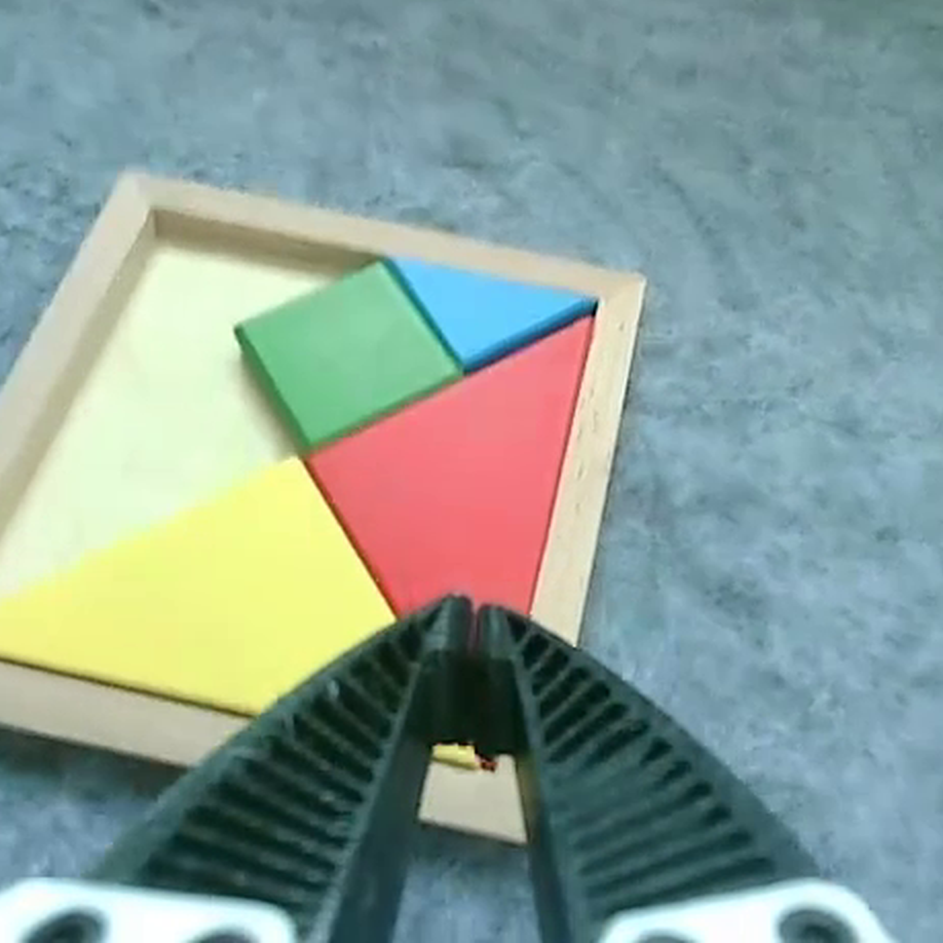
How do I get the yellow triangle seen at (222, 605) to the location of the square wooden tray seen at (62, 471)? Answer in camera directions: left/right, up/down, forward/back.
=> 1.5 in to the left, 0.9 in up and 0.7 in forward
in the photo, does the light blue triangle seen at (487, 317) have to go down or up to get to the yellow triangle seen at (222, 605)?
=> Down
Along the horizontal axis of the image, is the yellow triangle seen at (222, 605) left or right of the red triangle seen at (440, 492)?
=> Left
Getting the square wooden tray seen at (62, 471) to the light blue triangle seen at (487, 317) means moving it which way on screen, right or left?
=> Right
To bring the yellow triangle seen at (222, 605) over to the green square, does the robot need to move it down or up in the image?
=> Up
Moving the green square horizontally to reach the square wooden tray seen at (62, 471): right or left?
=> Left
